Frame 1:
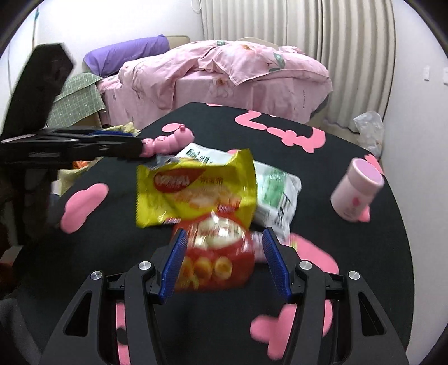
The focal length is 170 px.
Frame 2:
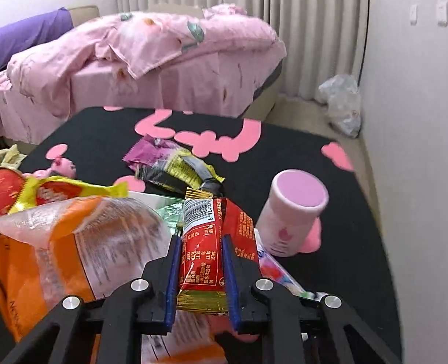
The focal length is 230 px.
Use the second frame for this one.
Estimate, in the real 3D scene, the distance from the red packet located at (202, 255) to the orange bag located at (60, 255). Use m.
0.074 m
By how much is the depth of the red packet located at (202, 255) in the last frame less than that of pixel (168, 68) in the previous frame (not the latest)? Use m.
0.441 m
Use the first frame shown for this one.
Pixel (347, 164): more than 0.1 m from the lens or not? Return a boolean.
true
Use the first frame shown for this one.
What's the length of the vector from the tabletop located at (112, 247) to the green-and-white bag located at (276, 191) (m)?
0.179 m
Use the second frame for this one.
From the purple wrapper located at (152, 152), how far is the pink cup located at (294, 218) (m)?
0.197 m
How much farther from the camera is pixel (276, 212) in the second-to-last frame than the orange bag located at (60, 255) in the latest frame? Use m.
0.063 m
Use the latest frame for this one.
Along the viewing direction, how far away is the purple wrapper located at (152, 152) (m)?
0.282 m
